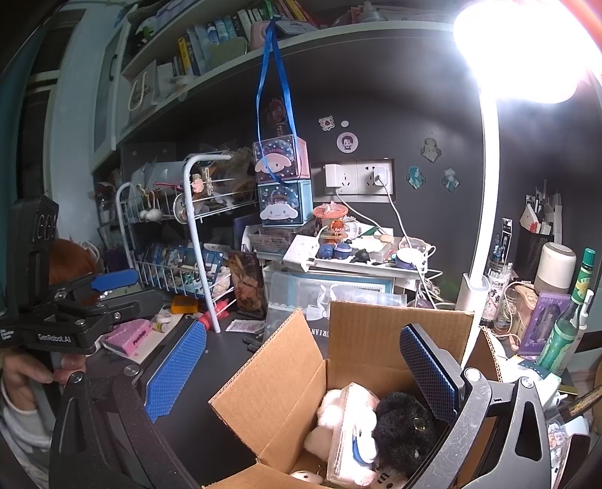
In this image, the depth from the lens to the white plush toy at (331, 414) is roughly 7.4 in.
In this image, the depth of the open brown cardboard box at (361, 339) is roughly 8.6 in.
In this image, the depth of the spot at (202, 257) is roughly 20.0 in.
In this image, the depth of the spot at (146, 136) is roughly 20.4 in.
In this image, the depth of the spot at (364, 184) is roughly 20.3 in.
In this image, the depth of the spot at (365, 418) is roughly 7.0 in.
